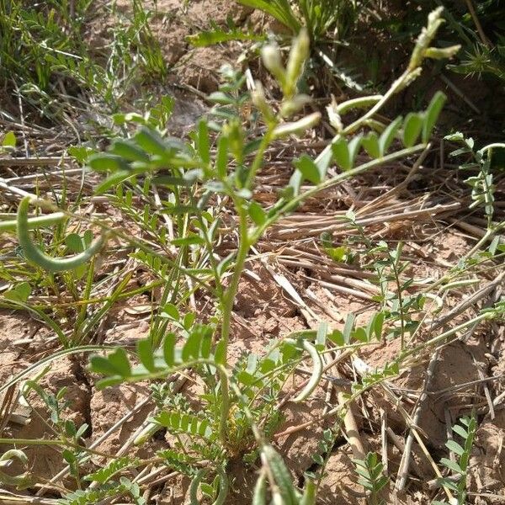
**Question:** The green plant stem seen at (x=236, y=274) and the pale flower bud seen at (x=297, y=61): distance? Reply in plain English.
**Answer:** The pale flower bud seen at (x=297, y=61) lies at a distance from the green plant stem seen at (x=236, y=274) of about 0.094 m.

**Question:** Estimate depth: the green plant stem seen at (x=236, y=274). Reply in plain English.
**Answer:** Relative to the camera, the green plant stem seen at (x=236, y=274) sits at a depth of 0.363 m.

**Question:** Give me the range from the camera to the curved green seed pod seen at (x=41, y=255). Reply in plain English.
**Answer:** The camera sees the curved green seed pod seen at (x=41, y=255) at a depth of 0.345 m.

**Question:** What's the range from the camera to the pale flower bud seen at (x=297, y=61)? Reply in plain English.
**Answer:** The pale flower bud seen at (x=297, y=61) is at a depth of 0.302 m.

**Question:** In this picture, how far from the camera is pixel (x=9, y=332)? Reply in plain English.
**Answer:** From where the picture was taken, pixel (x=9, y=332) is about 0.526 m away.

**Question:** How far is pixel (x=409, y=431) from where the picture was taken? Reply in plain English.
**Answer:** Pixel (x=409, y=431) is at a depth of 0.476 m.

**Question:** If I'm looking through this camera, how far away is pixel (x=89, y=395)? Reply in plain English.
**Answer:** Pixel (x=89, y=395) sits 0.501 m from the camera.

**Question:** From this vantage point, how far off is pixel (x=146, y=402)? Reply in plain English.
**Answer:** Pixel (x=146, y=402) lies at roughly 0.484 m from the camera.

